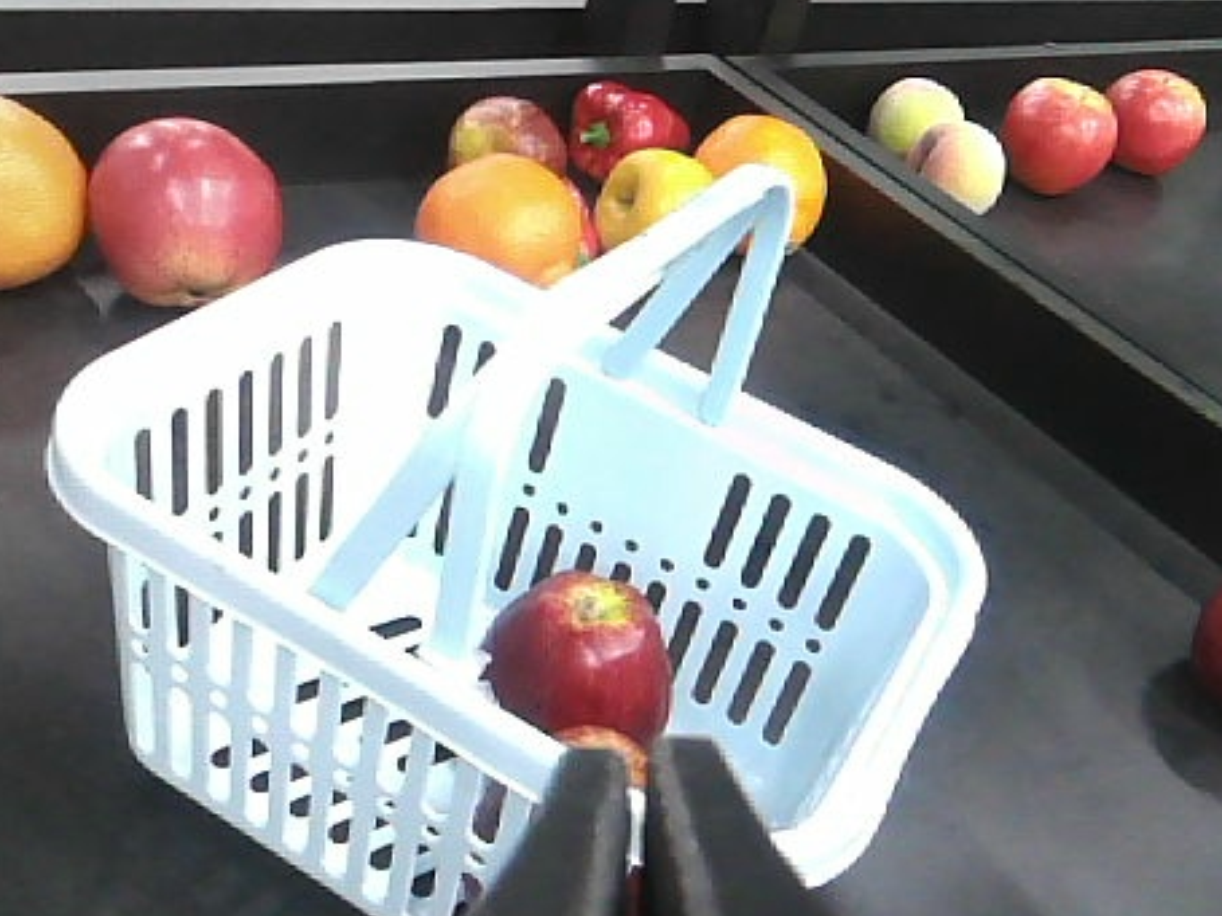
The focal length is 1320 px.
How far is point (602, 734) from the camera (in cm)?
44.3
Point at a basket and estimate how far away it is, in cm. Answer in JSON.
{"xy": [355, 449], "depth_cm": 53.7}
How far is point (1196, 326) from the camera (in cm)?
98.7
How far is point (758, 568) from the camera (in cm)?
62.6
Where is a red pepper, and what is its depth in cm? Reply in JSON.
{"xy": [619, 119], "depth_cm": 88.7}
